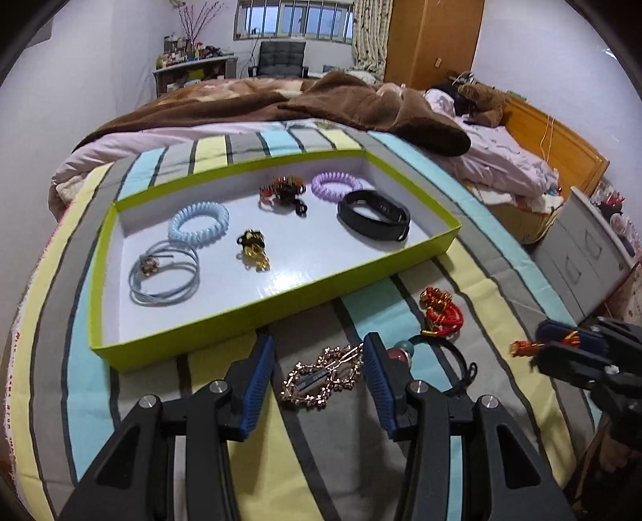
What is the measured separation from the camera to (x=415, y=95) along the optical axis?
20.35 inches

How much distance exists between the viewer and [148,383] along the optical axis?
0.11 m

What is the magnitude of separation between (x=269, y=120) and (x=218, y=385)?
65.5 cm

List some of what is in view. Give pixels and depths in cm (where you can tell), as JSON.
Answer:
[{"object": "gold charm", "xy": [253, 249], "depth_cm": 16.7}, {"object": "purple coil band", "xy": [337, 184]}, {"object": "brown clip", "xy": [283, 190], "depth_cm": 20.6}, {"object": "lime-green tray", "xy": [281, 295], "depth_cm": 12.3}, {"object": "grey hair tie", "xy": [165, 277]}, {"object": "blue coil band", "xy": [199, 223]}]

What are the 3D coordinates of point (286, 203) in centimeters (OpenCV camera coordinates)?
(-2.8, -6.7, 21.9)

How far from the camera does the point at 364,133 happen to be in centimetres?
41.1

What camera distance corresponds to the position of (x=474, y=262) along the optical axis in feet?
0.68

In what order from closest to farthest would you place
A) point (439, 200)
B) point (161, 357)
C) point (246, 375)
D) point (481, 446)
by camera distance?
point (481, 446) → point (246, 375) → point (161, 357) → point (439, 200)

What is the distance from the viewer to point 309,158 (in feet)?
0.79

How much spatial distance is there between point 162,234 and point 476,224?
0.34 m

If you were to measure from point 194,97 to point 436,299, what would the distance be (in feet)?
3.40

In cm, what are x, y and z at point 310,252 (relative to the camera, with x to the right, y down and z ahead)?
(-0.5, -1.8, 18.5)

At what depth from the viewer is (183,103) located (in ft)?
1.81

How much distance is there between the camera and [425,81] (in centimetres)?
137.8

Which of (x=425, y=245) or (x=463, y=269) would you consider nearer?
(x=425, y=245)

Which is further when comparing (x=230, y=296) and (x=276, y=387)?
(x=230, y=296)

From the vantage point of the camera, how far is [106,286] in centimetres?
12.4

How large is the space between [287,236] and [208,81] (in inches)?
67.72
